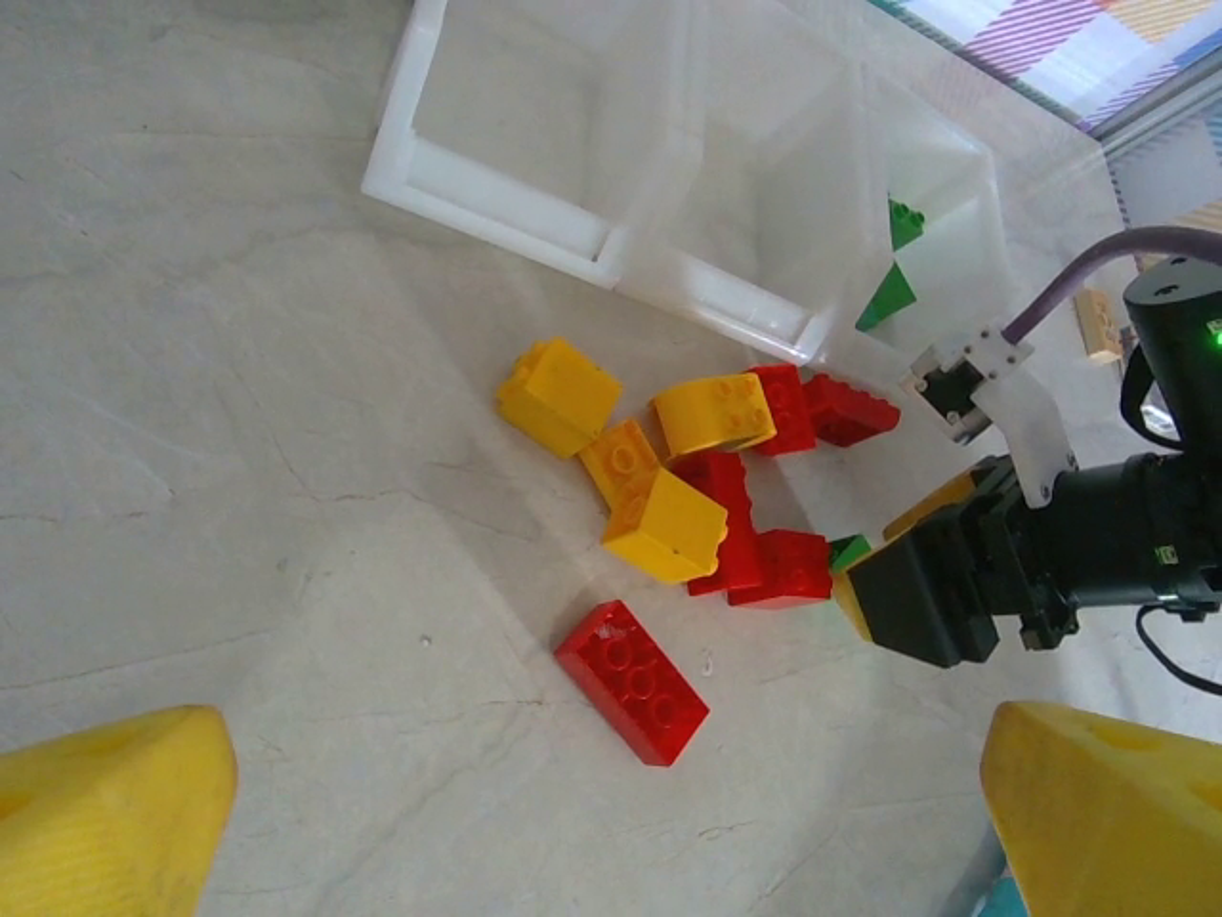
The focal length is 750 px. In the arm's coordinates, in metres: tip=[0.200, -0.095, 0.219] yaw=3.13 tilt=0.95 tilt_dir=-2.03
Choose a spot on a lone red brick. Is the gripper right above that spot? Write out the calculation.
Lone red brick: at (632, 681)
Spot straight below the gripper: (294, 746)
Offset right in the image ≈ 0.127 m
Offset up in the image ≈ 0.025 m
Image right, in the arm's axes = (cos(yaw), sin(yaw)) = (cos(3.13), sin(3.13)) = (-1.000, 0.012)
Image up, in the arm's axes = (-sin(yaw), cos(yaw)) = (-0.012, -1.000)
Move = offset right · image right + offset up · image up = 0.127 · (-1.000, 0.012) + 0.025 · (-0.012, -1.000) = (-0.127, -0.023) m
New position = tip + move = (0.200, -0.095) + (-0.127, -0.023) = (0.073, -0.118) m
Length of the move = √((-0.127)² + (-0.023)²) = 0.129 m
Lined up (within 0.02 m)? 0.129 ≥ 0.02, so no
